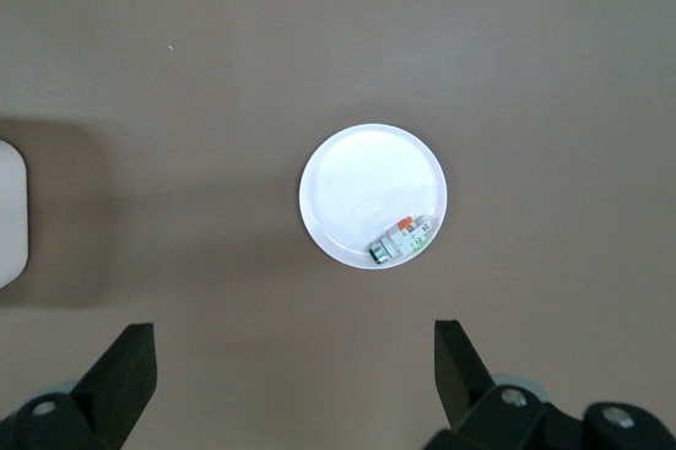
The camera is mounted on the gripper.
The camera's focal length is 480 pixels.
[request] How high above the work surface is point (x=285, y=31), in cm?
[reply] ~0.0 cm
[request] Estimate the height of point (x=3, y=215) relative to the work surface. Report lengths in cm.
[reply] ~6.1 cm
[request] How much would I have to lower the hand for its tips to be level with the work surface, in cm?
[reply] ~45.0 cm
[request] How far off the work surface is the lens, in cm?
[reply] ~60.7 cm
